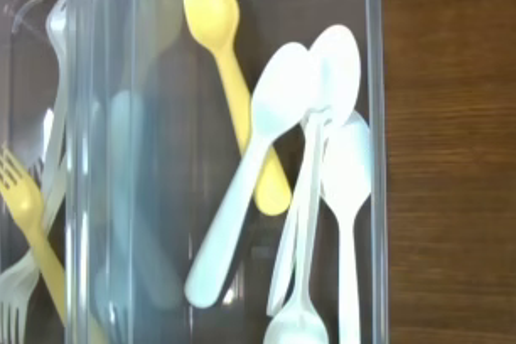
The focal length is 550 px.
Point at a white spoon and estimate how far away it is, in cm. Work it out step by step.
Location: (285, 91)
Edge pixels: (185, 295), (306, 49)
Size in pixels = √((306 − 185)² + (295 − 49)²) = 274 px
Real size ≈ 15.8 cm
Depth = focal length × real size ÷ size in pixels = 550 × 15.8 ÷ 274 = 31.7 cm
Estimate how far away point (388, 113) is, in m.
0.316
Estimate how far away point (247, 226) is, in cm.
32.6
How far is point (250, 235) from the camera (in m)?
0.325
